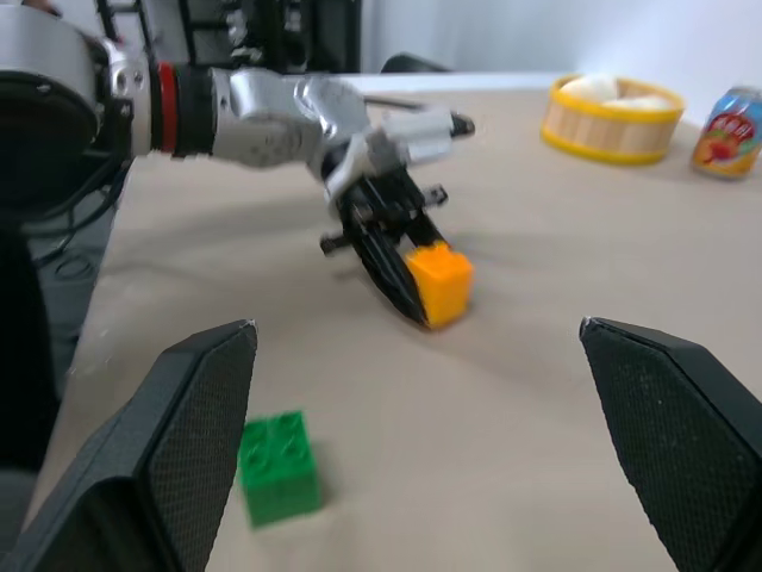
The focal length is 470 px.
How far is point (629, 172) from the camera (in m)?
0.56
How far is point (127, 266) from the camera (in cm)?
34.0
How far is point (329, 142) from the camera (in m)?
0.33
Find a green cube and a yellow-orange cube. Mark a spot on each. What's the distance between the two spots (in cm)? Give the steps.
Green cube: at (276, 466), depth ~ 18.7 cm
Yellow-orange cube: at (439, 283), depth ~ 28.3 cm
Gap in the image plane ~ 10.7 cm
Depth gap = 28.3 - 18.7 = 9.6 cm
Total distance = sqrt(gap in the image plane**2 + depth gap**2) = sqrt(10.7**2 + 9.6**2) = 14.4 cm
